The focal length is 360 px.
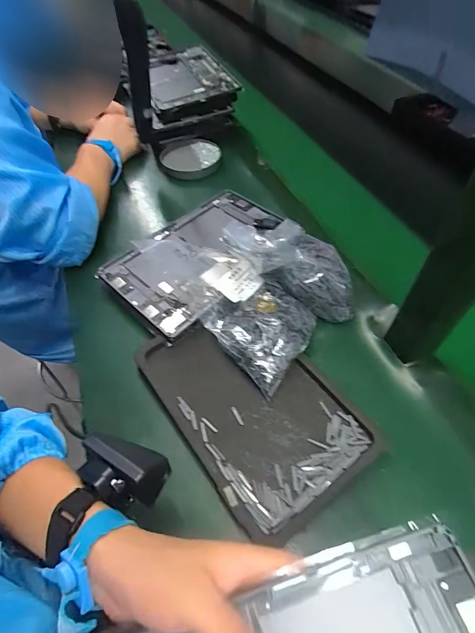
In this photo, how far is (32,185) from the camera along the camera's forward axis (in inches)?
16.87

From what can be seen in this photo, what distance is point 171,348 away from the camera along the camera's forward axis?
416 millimetres

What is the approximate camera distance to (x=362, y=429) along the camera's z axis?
357mm

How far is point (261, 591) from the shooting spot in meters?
0.208

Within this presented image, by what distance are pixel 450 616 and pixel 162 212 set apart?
0.638 metres

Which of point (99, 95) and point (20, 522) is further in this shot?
point (99, 95)

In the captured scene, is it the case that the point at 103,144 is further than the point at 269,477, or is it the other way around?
the point at 103,144

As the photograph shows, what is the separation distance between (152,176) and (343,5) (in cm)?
95.7

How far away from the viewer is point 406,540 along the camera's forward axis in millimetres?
219

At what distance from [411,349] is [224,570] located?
29.2 cm

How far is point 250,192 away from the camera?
617 millimetres

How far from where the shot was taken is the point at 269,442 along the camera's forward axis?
35.6 cm

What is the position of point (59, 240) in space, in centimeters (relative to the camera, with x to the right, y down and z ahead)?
(-23.7, -10.2, 47.7)

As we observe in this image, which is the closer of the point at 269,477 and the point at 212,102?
the point at 269,477

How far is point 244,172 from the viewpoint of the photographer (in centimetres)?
67.0

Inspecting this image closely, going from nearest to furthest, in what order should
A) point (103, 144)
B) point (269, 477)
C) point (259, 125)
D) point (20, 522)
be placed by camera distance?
point (20, 522) → point (269, 477) → point (103, 144) → point (259, 125)

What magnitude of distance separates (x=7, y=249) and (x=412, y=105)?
0.845 m

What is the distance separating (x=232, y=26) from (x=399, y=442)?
1.400 m

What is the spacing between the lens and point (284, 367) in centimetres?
38.4

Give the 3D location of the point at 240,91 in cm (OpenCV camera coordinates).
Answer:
(0.6, -43.5, 69.4)

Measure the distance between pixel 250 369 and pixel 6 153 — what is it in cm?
36.9

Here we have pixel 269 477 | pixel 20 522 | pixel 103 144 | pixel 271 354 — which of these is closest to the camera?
pixel 20 522

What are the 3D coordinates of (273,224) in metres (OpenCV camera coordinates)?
(0.054, -0.138, 0.536)
